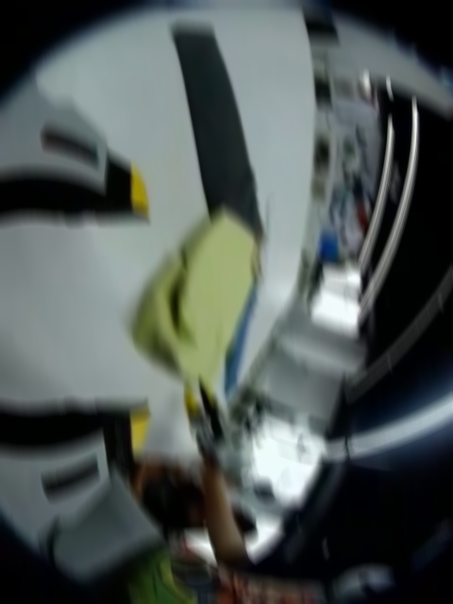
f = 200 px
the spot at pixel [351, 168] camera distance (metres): 3.8
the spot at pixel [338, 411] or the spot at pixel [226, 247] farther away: spot at pixel [338, 411]
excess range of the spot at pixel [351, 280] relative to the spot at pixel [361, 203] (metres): 1.1
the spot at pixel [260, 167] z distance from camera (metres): 0.3
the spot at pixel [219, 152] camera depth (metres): 0.2
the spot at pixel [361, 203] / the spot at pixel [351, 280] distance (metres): 2.5
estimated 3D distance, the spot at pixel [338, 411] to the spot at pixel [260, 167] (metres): 5.2
